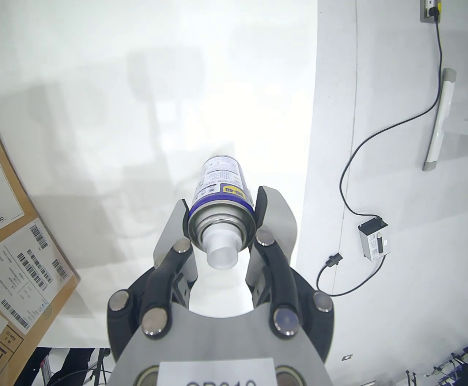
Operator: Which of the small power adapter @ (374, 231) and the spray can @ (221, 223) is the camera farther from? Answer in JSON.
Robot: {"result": "small power adapter"}
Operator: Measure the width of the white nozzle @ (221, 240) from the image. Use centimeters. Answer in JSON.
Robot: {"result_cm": 2.2}
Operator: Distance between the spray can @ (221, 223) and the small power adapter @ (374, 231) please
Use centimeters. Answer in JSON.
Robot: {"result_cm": 113.0}
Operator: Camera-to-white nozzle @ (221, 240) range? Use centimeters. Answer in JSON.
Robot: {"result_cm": 9.7}
